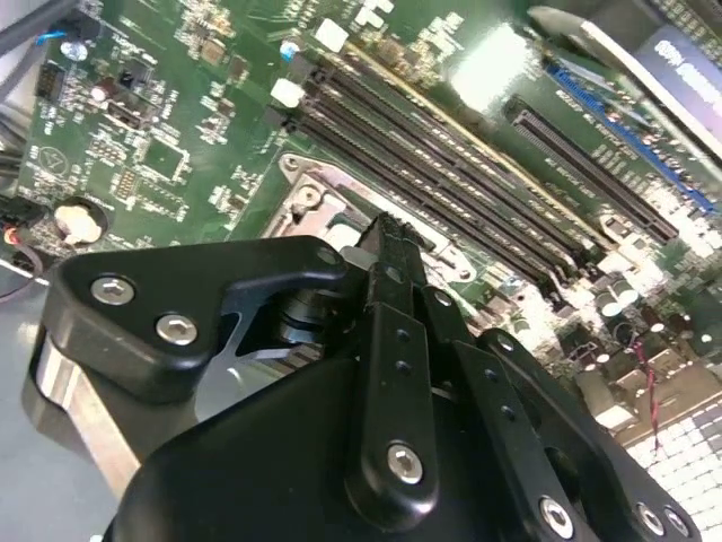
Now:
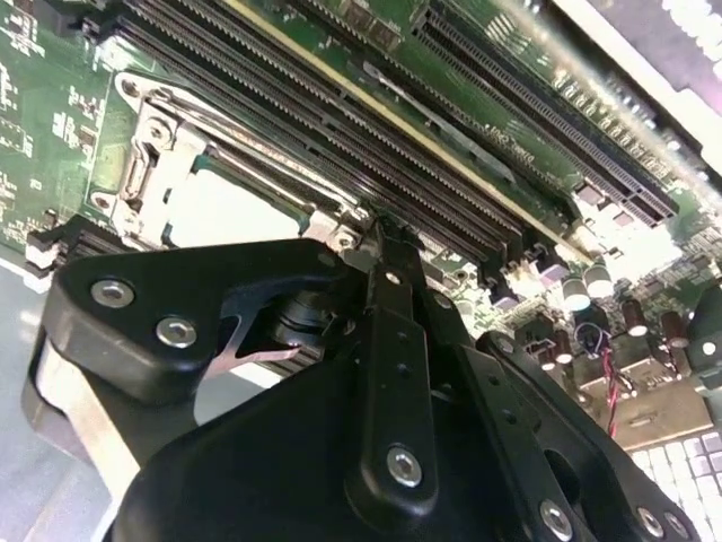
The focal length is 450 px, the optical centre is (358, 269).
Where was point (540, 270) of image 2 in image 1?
[592, 283]
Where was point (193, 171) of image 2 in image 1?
[328, 226]
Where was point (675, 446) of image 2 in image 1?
[699, 414]
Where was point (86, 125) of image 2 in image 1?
[240, 194]
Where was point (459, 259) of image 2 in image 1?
[521, 283]
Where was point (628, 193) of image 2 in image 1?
[647, 222]
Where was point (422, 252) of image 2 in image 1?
[494, 280]
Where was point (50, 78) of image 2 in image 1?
[222, 160]
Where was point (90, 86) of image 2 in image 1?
[255, 164]
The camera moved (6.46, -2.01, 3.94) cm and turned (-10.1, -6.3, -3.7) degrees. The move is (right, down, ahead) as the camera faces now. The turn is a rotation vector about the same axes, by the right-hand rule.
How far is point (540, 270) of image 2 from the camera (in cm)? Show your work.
In image 1: (592, 283)
Lens distortion: small
With the camera's turn undone = (592, 283) rotated by (10.1, 6.3, 3.7) degrees = (662, 219)
Disparity in x = 662 − 540 = 122 px
Pixels from centre = 662 − 358 = 304 px
Depth = (focal length × move right − pixels from centre × move ahead) ÷ disparity = (450 × 6.46 − 304 × 3.94) ÷ 122 = (2907 − 1197.76) ÷ 122 = 1709.24 ÷ 122 = 14.0 cm
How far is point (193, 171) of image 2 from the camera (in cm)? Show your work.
In image 1: (328, 226)
Lens distortion: small
With the camera's turn undone = (328, 226) rotated by (10.1, 6.3, 3.7) degrees = (383, 143)
Disparity in x = 383 − 193 = 190 px
Pixels from centre = 383 − 358 = 25 px
Depth = (focal length × move right − pixels from centre × move ahead) ÷ disparity = (450 × 6.46 − 25 × 3.94) ÷ 190 = (2907 − 98.5) ÷ 190 = 2808.5 ÷ 190 = 14.8 cm
